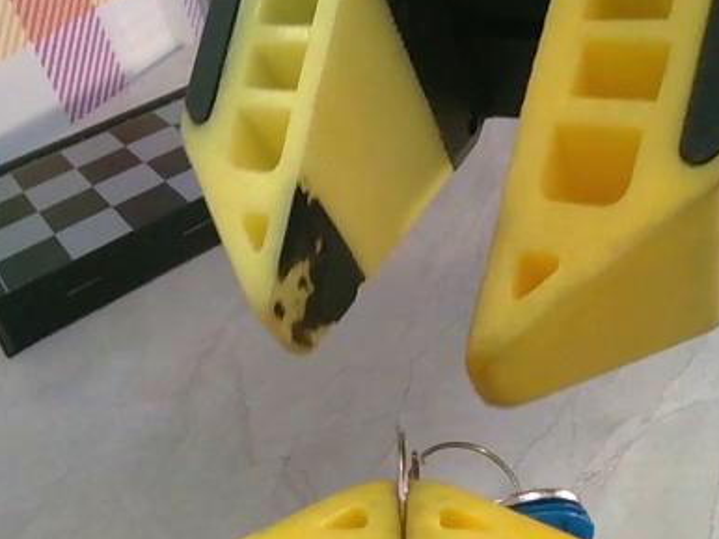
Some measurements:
How much farther the spot at pixel (67, 245) is than the spot at pixel (382, 133) from the camera: 34.4cm.
Measured from the camera, the closer of the spot at pixel (179, 243) and the spot at pixel (649, 198) is the spot at pixel (649, 198).
The scene depth at the spot at pixel (414, 96) is 13.3cm.
By my estimate, the spot at pixel (596, 58) is 8.8cm from the camera.
The distance between the lens and the spot at pixel (678, 519) is 29.1cm.
